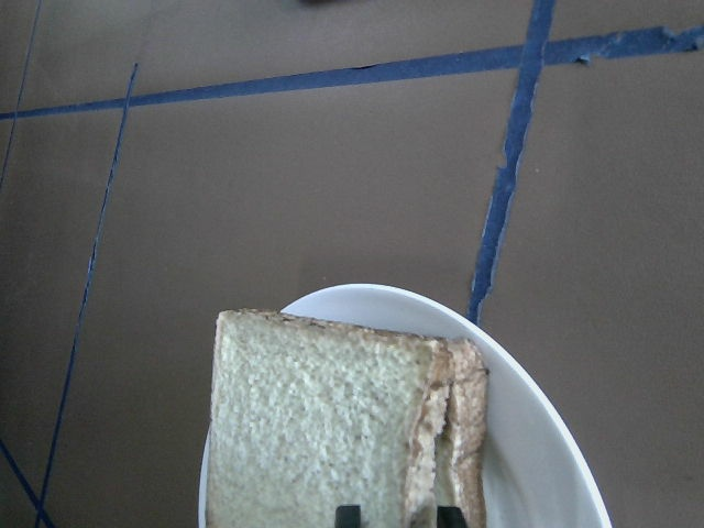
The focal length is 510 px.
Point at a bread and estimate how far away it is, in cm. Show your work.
Position in the image: (331, 413)
Edges: (345, 503), (347, 325)
Size in pixels = √((347 - 345)² + (503 - 325)²) = 178 px
True size ≈ 5.6 cm
Distance = focal length × true size / size in pixels = 510 × 5.6 / 178 = 16.0 cm
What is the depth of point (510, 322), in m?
0.199
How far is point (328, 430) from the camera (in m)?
0.170
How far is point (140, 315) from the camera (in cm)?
40.5
